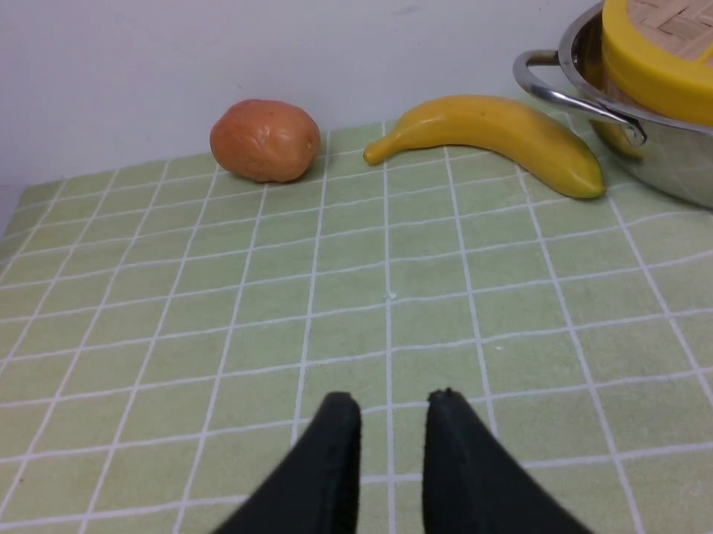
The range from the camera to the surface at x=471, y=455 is 9.1 cm.
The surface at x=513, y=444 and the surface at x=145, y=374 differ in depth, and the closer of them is the surface at x=513, y=444.
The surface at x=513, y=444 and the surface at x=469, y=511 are 19.6 cm apart.
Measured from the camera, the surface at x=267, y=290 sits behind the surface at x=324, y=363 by 5.1 cm.
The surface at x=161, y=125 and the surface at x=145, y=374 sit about 22.5 cm from each other.
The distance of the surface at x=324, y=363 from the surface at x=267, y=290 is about 7.0 cm.
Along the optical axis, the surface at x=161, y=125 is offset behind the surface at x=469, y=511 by 41.7 cm.
